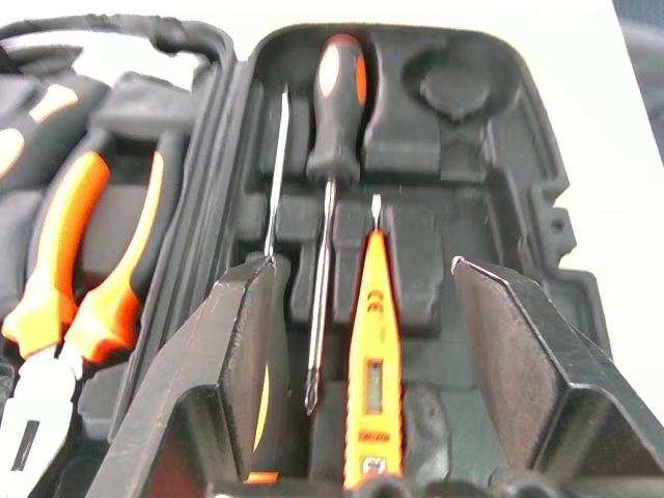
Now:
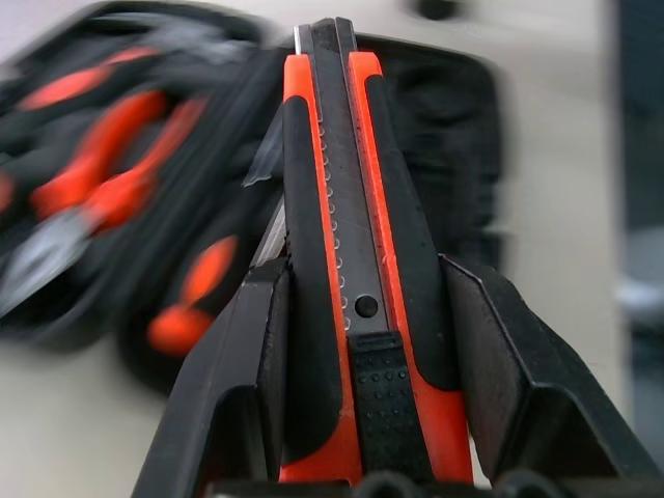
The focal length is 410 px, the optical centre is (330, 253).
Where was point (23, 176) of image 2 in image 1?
out of view
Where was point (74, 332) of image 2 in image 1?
out of view
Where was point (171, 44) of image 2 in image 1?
[104, 70]
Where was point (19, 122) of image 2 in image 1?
out of view
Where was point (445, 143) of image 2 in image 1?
[477, 145]
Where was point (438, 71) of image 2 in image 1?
[441, 49]
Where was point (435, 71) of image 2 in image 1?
[437, 50]
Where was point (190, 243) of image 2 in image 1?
hidden
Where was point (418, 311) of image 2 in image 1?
moved
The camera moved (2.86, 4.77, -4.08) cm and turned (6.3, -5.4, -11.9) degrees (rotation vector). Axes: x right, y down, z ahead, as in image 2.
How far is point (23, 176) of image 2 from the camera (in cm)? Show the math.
In image 1: out of view, so can't triangulate
Depth by eye ≈ 18.8 cm
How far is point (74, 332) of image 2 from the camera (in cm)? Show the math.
In image 1: out of view, so can't triangulate
Depth by eye ≈ 14.8 cm
